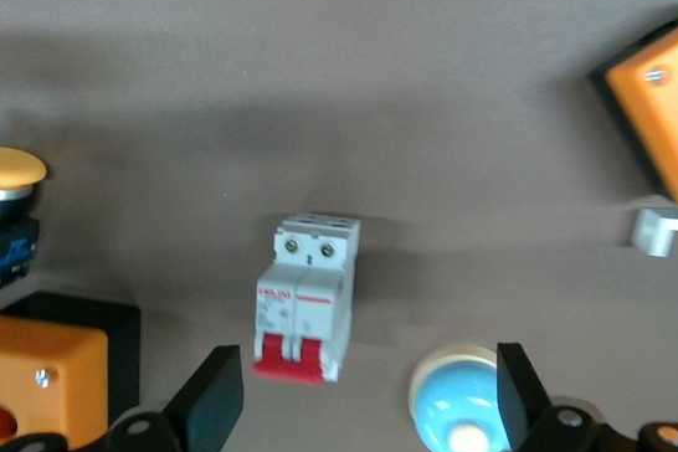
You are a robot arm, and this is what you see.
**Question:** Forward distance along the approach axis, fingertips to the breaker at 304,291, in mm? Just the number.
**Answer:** 53

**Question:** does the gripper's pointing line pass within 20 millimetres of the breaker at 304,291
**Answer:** no

